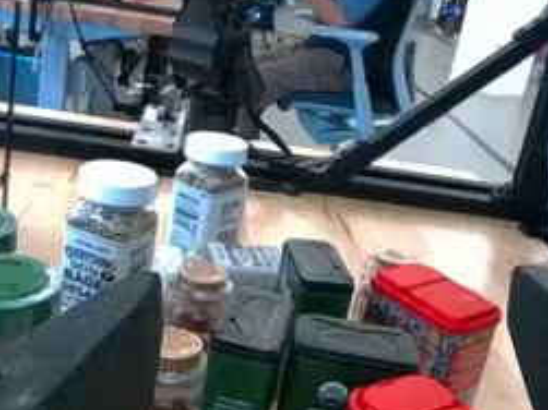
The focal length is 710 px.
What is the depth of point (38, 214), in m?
0.60
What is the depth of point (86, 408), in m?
0.07
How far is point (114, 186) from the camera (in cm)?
39.4
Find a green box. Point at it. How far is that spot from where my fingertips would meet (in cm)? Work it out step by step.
Where the fingertips would meet: pixel (329, 301), depth ≈ 11.0 cm
Green box: pixel (247, 341), depth ≈ 30.7 cm
Forward = object depth − fingertip depth = 30.7 − 11.0 = 19.7 cm
Right of the fingertips ≈ -1.7 cm
Down from the fingertips ≈ 5.2 cm
Straight-line distance = √(forward² + right² + down²) = √(19.7² + (-1.7)² + 5.2²) = 20.4 cm
